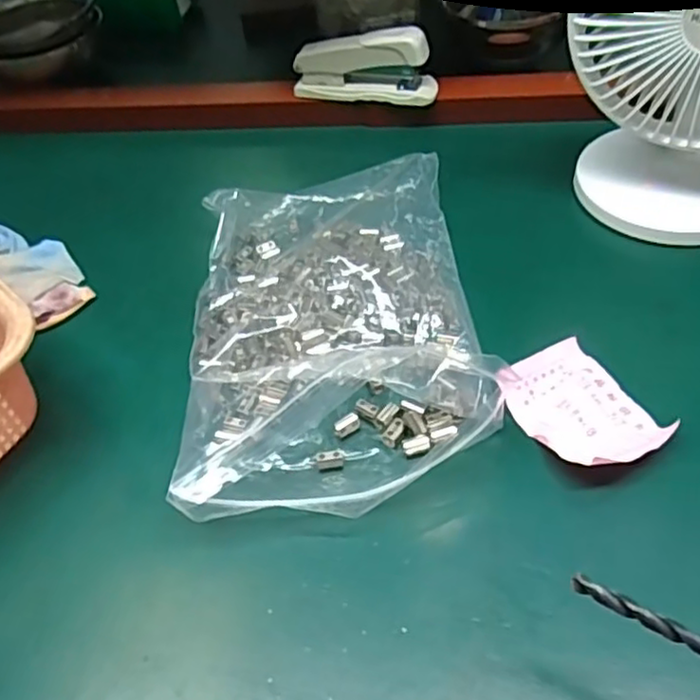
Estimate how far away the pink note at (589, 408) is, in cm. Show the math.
Endpoints: (520, 360), (642, 458)
Actual span ≈ 8.6 cm
Apparent span = √((642 − 520)² + (458 − 360)²) = 156 px
Focal length ≈ 680 px
Distance from the camera = focal length × actual span / apparent span = 680 × 8.6 / 156 = 37.5 cm
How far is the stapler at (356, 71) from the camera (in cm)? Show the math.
Endpoints: (293, 86), (438, 86)
Actual span ≈ 12.3 cm
Apparent span = 438 − 293 = 145 px
Distance from the camera = focal length × actual span / apparent span = 680 × 12.3 / 145 = 57.7 cm
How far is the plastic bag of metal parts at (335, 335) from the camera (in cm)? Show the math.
Endpoints: (357, 172), (357, 517)
Actual span ≈ 22.1 cm
Apparent span = 517 − 172 = 345 px
Distance from the camera = focal length × actual span / apparent span = 680 × 22.1 / 345 = 43.6 cm
